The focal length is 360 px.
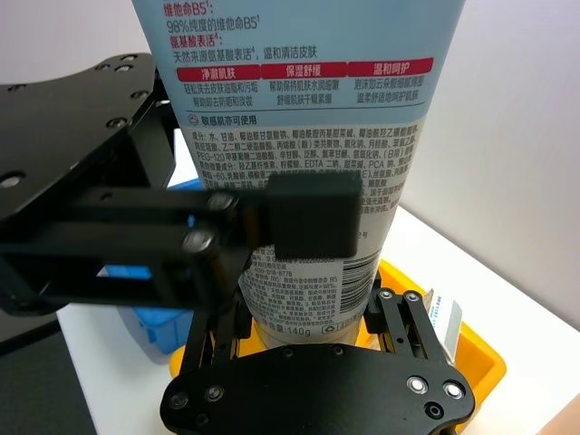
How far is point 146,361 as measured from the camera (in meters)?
0.348

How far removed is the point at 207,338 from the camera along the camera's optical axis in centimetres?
13.8

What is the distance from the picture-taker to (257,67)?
7.0cm

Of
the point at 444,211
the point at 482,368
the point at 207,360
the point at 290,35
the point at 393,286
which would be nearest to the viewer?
the point at 290,35

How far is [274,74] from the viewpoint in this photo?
0.231 ft

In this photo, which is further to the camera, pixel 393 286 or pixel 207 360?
pixel 393 286

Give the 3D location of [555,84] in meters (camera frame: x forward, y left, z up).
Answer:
(0.375, -0.280, 0.141)

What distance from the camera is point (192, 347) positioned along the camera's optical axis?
0.131 meters

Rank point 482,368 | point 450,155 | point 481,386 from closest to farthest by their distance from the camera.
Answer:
point 481,386 → point 482,368 → point 450,155

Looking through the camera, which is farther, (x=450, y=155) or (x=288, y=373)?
(x=450, y=155)

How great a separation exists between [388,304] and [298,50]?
114 mm

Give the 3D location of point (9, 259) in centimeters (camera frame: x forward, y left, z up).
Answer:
(6.3, 5.1, -0.8)

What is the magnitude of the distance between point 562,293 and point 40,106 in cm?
55.9

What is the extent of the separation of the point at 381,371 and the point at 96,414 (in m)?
0.310

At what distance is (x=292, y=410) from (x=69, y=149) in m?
0.087

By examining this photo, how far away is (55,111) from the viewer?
91 millimetres

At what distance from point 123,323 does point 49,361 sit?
947 mm

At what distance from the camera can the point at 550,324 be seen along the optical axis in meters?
0.436

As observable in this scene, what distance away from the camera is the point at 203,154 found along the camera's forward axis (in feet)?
0.277

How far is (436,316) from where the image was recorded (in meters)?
0.295

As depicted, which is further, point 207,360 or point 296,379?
point 207,360

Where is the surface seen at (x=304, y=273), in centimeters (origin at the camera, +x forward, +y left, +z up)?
(11.2, -0.4, -1.8)

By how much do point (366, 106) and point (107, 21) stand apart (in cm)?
67.7
